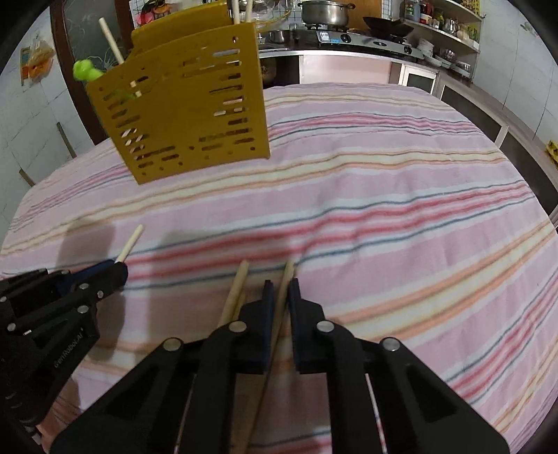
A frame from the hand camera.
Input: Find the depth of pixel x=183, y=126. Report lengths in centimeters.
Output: Estimated at 16.0 centimeters.
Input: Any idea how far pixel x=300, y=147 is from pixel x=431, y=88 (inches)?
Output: 55.0 inches or so.
